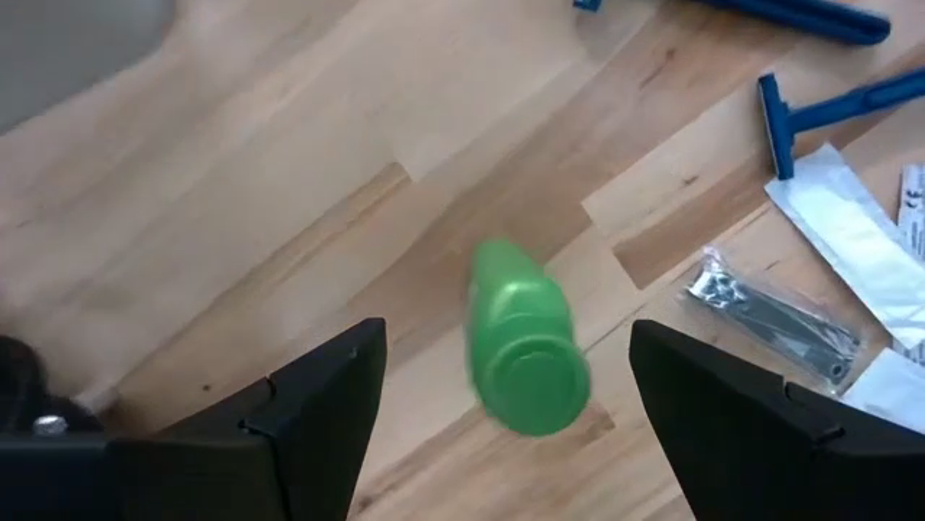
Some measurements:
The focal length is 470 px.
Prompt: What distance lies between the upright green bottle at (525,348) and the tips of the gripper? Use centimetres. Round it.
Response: 2 centimeters

